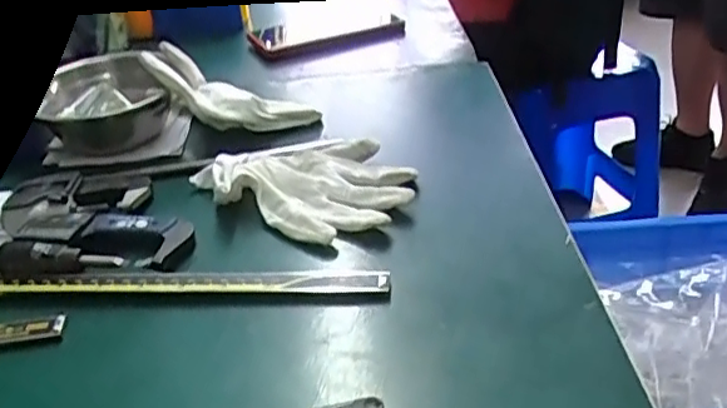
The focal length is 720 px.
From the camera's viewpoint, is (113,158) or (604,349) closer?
(604,349)

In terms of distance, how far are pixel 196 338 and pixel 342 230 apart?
113 millimetres

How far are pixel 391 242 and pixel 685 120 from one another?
1527 millimetres

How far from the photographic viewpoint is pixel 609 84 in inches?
39.29

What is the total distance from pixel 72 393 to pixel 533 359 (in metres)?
0.231

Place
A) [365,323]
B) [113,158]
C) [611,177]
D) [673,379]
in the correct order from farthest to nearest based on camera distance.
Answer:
1. [611,177]
2. [673,379]
3. [113,158]
4. [365,323]

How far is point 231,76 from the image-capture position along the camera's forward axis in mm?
799

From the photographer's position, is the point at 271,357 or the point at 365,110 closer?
the point at 271,357

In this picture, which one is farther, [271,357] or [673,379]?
[673,379]

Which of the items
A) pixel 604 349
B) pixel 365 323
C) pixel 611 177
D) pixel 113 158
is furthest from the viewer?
pixel 611 177

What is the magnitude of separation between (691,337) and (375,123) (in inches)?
14.64

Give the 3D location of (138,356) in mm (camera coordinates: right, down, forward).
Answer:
(-119, 81, 380)

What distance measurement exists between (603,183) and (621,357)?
4.128 feet

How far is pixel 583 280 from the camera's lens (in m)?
0.393

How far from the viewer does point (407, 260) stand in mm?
438

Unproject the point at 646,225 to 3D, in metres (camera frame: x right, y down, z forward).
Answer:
(0.312, 0.024, 0.794)

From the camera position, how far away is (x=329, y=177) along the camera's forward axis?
48.2 cm

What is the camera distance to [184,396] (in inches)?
14.09

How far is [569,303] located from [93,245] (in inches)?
11.16

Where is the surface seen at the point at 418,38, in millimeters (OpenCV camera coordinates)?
(54, -164, 709)

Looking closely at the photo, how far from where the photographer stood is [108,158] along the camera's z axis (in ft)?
1.841

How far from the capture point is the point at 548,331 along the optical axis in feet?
1.200

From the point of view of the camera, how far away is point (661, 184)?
1728 millimetres
